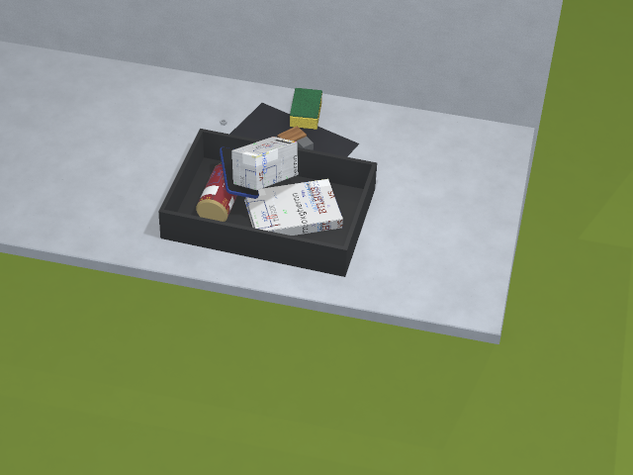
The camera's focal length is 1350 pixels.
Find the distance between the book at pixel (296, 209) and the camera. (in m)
about 2.72 meters
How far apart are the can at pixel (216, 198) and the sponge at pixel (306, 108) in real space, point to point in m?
about 0.37 meters
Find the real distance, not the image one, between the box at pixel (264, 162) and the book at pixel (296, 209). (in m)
about 0.13 meters
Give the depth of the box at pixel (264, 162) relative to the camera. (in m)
about 2.64 meters
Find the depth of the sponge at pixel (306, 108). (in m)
about 2.93 meters
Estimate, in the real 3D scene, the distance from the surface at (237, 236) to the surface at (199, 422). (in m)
about 1.05 meters
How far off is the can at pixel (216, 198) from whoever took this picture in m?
about 2.68 meters
